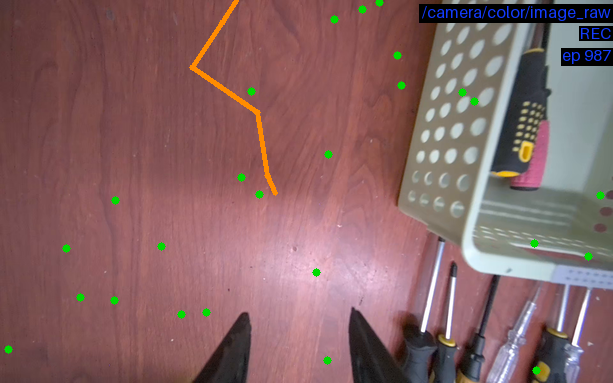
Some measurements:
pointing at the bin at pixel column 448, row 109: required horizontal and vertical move right by 97 mm; up by 71 mm
